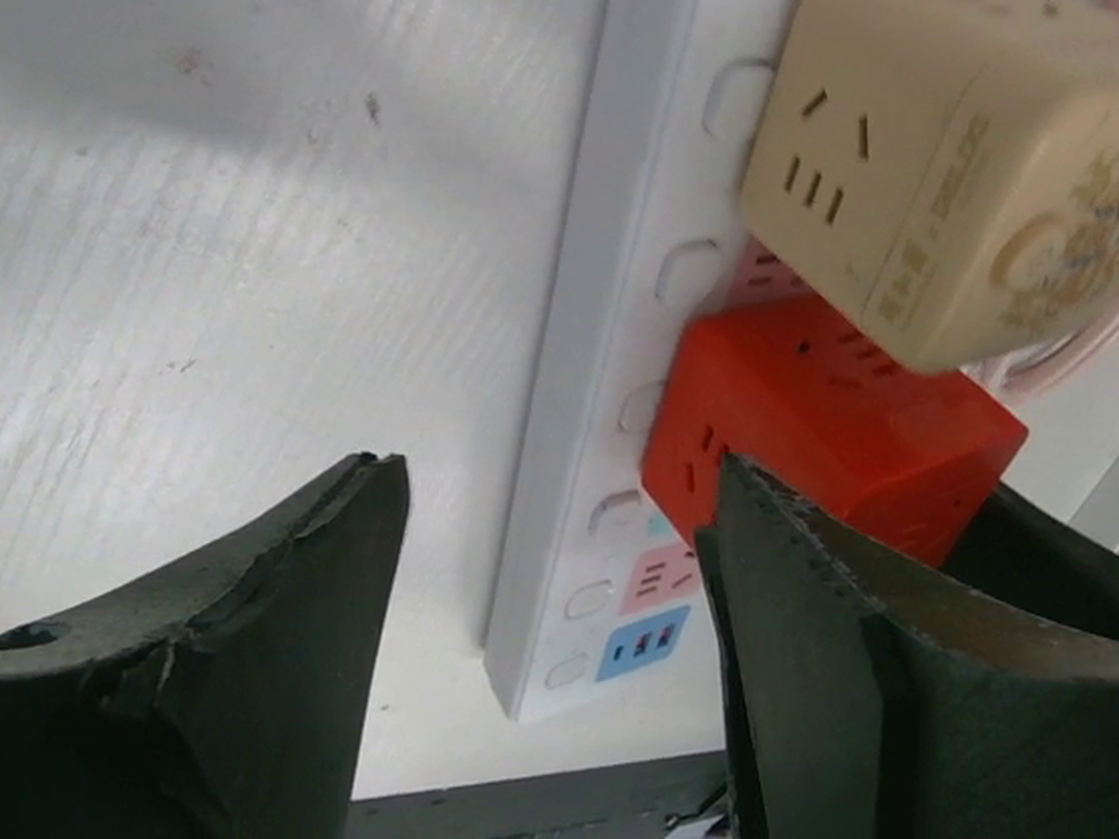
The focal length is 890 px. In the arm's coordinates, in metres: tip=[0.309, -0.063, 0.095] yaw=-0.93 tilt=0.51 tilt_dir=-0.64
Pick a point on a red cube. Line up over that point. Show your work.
Red cube: at (826, 419)
Spot straight below the gripper: (394, 226)
Error right in the picture ≈ 0.065 m
Error up in the picture ≈ -0.023 m
Picture right, in the arm's axes = (cos(yaw), sin(yaw)) = (cos(-0.93), sin(-0.93)) = (0.598, -0.802)
Picture up, in the arm's axes = (-sin(yaw), cos(yaw)) = (0.802, 0.598)
Move = error right * picture right + error up * picture up = 0.065 * (0.598, -0.802) + (-0.023) * (0.802, 0.598) = (0.020, -0.066) m
Goal = tip + move = (0.309, -0.063) + (0.020, -0.066) = (0.329, -0.129) m
Distance to move = sqrt(0.020^2 + (-0.066)^2) = 0.069 m
Lined up already (within 0.02 m)? 0.069 >= 0.02, so no
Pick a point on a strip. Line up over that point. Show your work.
Strip: at (604, 379)
Spot straight below the gripper: (394, 226)
Error right in the picture ≈ 0.036 m
Error up in the picture ≈ -0.035 m
Picture right, in the arm's axes = (cos(yaw), sin(yaw)) = (cos(-0.93), sin(-0.93)) = (0.598, -0.802)
Picture up, in the arm's axes = (-sin(yaw), cos(yaw)) = (0.802, 0.598)
Move = error right * picture right + error up * picture up = 0.036 * (0.598, -0.802) + (-0.035) * (0.802, 0.598) = (-0.007, -0.050) m
Goal = tip + move = (0.309, -0.063) + (-0.007, -0.050) = (0.302, -0.113) m
Distance to move = sqrt((-0.007)^2 + (-0.050)^2) = 0.050 m
Lined up already (within 0.02 m)? 0.050 >= 0.02, so no
